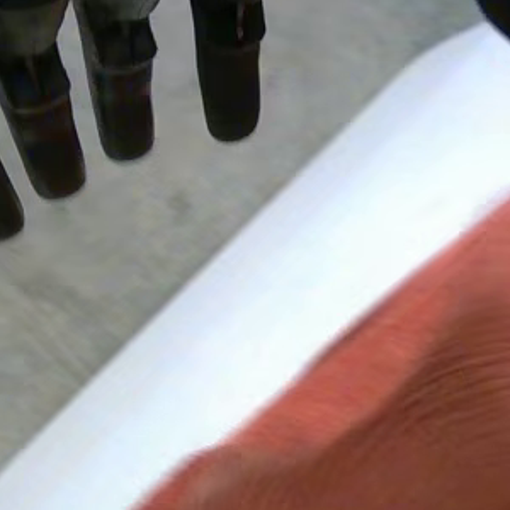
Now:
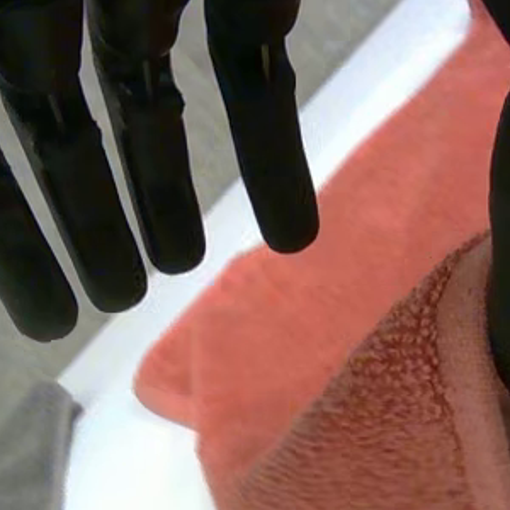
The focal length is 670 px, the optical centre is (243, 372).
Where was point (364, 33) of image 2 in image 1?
[195, 268]
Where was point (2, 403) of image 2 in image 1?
out of view
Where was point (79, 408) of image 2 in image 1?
out of view
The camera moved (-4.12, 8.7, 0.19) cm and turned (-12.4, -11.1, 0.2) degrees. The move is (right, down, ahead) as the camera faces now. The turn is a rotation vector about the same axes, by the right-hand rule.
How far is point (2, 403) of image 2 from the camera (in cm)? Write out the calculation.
Match in image 1: out of view, so can't triangulate
Depth ≈ 68.7 cm
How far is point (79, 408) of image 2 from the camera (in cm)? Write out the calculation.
Match in image 1: out of view, so can't triangulate
Depth ≈ 55.9 cm
